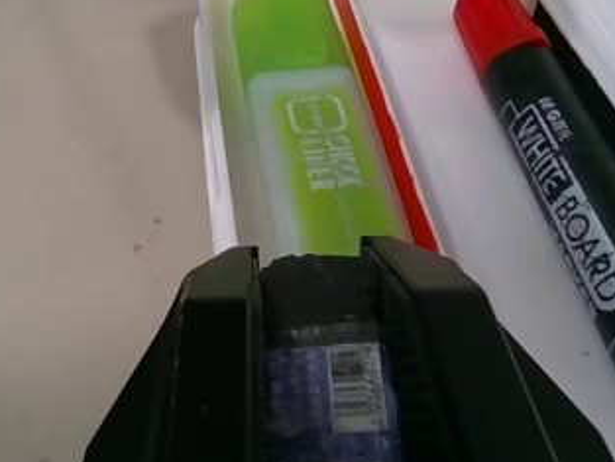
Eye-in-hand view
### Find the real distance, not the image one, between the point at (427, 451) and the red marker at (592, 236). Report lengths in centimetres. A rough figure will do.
10 cm

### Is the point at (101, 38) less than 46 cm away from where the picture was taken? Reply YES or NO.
YES

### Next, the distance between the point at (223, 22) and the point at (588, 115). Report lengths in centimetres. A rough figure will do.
9 cm

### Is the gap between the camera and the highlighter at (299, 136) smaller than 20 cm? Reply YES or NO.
YES

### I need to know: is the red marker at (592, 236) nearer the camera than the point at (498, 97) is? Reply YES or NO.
YES

